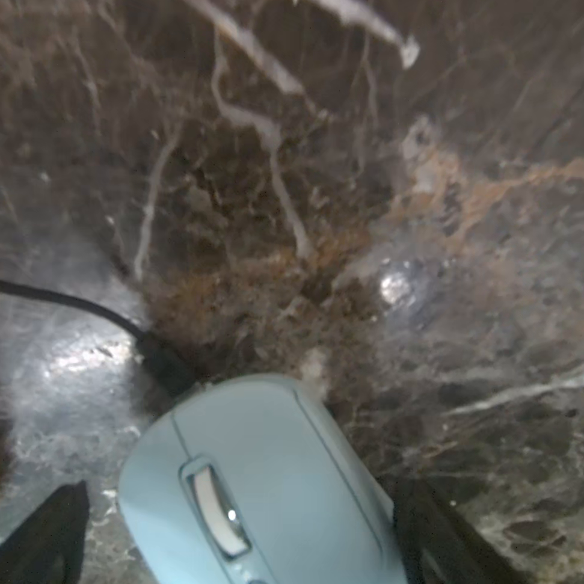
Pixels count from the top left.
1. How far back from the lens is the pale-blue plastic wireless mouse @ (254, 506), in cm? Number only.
8.9
